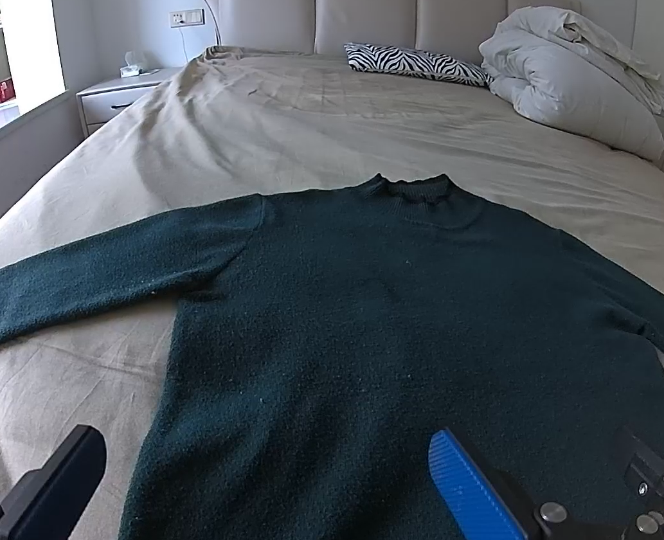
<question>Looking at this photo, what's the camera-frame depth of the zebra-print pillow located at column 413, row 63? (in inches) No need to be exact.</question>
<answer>54</answer>
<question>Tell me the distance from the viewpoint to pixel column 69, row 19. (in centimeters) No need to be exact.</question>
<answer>137</answer>
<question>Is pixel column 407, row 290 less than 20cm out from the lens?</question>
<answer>Nope</answer>
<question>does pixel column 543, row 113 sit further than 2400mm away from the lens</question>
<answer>Nope</answer>
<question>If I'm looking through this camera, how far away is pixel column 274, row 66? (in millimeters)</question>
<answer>1269</answer>
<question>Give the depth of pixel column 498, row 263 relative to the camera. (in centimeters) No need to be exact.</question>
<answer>34</answer>
